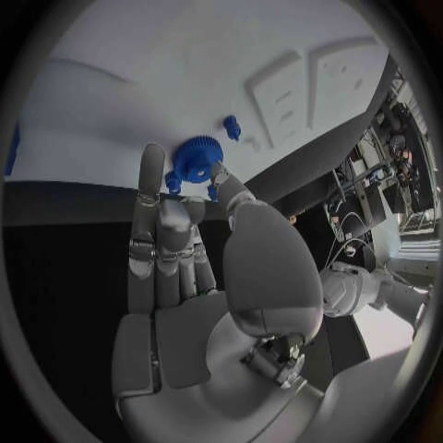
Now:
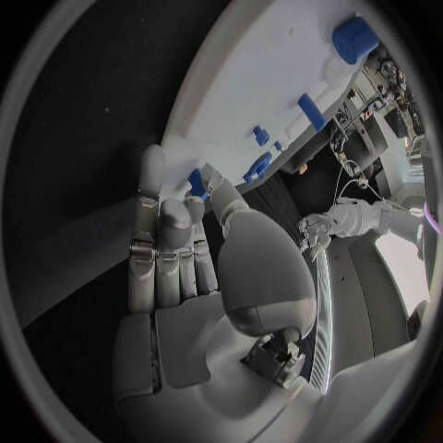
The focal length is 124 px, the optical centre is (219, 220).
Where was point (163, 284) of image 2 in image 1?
moved
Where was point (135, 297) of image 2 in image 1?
on the gripper
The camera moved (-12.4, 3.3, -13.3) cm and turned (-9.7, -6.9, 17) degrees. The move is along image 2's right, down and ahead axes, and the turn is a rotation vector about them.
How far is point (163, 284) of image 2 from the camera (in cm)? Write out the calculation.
In image 1: it moved, so can't triangulate
Depth ~ 8.1 cm
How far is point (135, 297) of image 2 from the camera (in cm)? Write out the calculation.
In image 1: it moves with the camera, so can't triangulate
Depth ~ 6.6 cm
